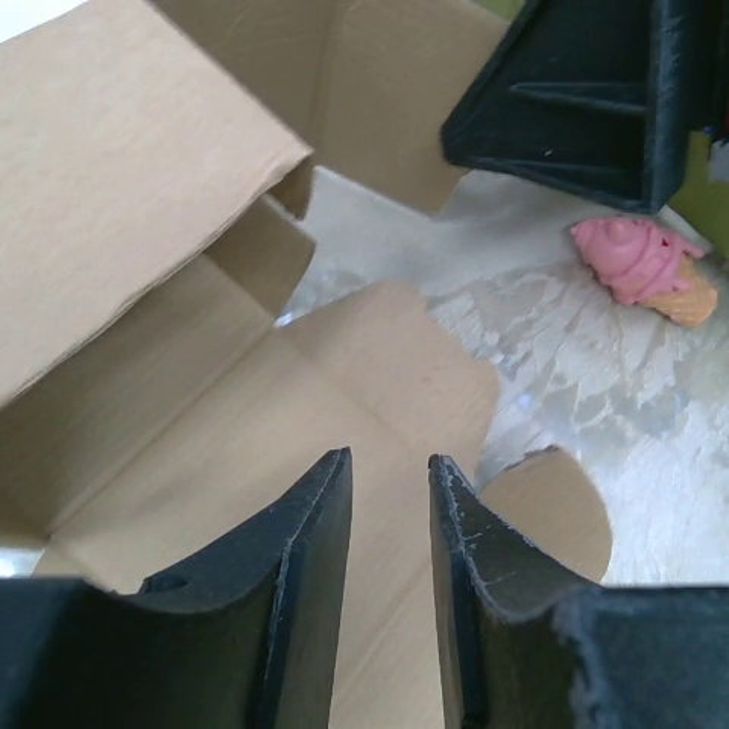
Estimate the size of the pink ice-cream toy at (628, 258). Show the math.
Actual span ~ 7.2 cm
Opposite edges: (574, 239), (715, 290)
Span in the image = sqrt((715 - 574)**2 + (290 - 239)**2) = 150 px
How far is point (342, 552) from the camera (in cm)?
13.4
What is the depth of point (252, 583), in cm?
7.1
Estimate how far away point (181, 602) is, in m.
0.06
